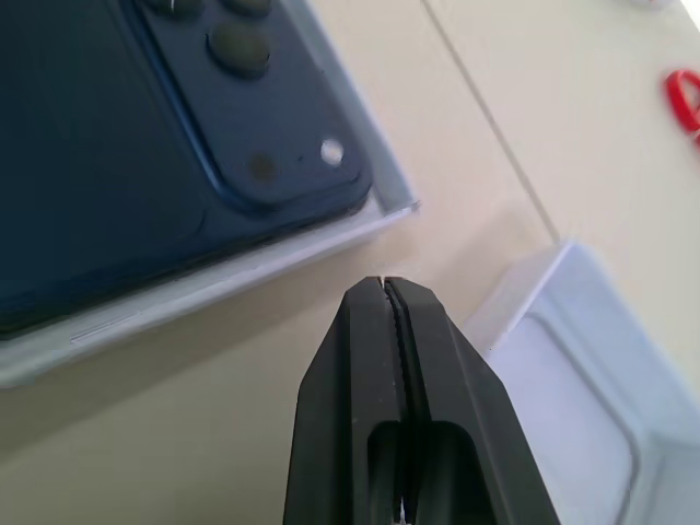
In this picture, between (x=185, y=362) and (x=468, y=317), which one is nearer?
(x=185, y=362)

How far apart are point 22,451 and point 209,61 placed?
0.356 ft

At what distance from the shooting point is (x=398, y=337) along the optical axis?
73 mm

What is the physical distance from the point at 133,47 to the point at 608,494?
240 mm

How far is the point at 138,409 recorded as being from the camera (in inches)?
4.13

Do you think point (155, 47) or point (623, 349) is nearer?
point (155, 47)

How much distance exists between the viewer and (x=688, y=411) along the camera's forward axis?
0.19 m

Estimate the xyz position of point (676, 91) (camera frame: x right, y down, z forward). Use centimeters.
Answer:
(27.9, -14.2, 35.9)

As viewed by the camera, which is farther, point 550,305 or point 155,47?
point 550,305

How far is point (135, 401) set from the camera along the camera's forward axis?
10.5 cm

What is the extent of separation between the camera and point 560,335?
19.3cm

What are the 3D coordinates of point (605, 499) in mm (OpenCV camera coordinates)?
(110, 100, 179)

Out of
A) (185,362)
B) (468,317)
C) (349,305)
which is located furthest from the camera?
(468,317)

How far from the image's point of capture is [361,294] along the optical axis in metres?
0.08

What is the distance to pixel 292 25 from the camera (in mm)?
147

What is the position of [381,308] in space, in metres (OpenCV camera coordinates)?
(0.007, 0.009, 0.079)

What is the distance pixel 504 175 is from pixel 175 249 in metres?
0.17

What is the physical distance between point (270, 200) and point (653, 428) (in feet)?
0.67

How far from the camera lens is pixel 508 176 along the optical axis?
8.72 inches

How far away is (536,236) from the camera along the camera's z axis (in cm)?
21.6

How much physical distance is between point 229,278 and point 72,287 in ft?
0.12

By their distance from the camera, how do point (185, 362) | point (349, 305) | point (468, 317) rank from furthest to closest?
point (468, 317), point (185, 362), point (349, 305)

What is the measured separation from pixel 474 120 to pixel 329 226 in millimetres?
128
